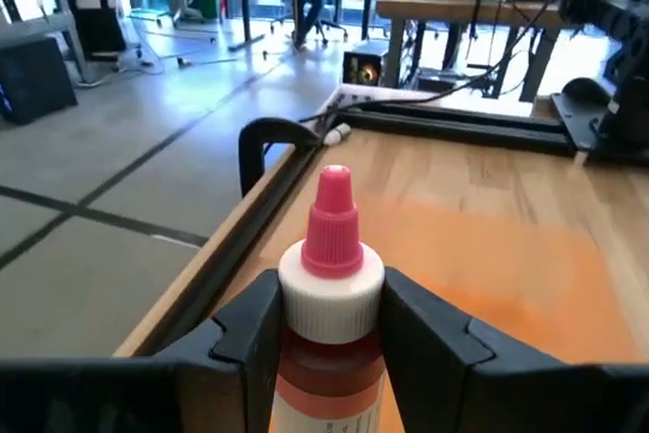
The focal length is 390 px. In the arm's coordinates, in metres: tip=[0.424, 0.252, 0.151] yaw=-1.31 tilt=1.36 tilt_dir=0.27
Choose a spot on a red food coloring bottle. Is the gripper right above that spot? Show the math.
Red food coloring bottle: pixel (329, 302)
Spot straight below the gripper: (332, 288)
Offset right in the image ≈ -0.001 m
Offset up in the image ≈ -0.017 m
Image right, in the arm's axes = (cos(yaw), sin(yaw)) = (cos(-1.31), sin(-1.31)) = (0.258, -0.966)
Image up, in the arm's axes = (-sin(yaw), cos(yaw)) = (0.966, 0.258)
Move = offset right × image right + offset up × image up = -0.001 × (0.258, -0.966) + (-0.017) × (0.966, 0.258) = (-0.017, -0.003) m
Goal = tip + move = (0.424, 0.252) + (-0.017, -0.003) = (0.407, 0.249) m
Distance to move = √((-0.017)² + (-0.003)²) = 0.017 m
Lined up (within 0.02 m)? 0.017 < 0.02, so yes
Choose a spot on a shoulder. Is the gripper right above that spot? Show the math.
Shoulder: pixel (325, 343)
Spot straight below the gripper: (332, 288)
Offset right in the image ≈ -0.003 m
Offset up in the image ≈ -0.018 m
Image right, in the arm's axes = (cos(yaw), sin(yaw)) = (cos(-1.31), sin(-1.31)) = (0.258, -0.966)
Image up, in the arm's axes = (-sin(yaw), cos(yaw)) = (0.966, 0.258)
Move = offset right × image right + offset up × image up = -0.003 × (0.258, -0.966) + (-0.018) × (0.966, 0.258) = (-0.018, -0.002) m
Goal = tip + move = (0.424, 0.252) + (-0.018, -0.002) = (0.406, 0.250) m
Distance to move = √((-0.018)² + (-0.002)²) = 0.018 m
Lined up (within 0.02 m)? 0.018 < 0.02, so yes
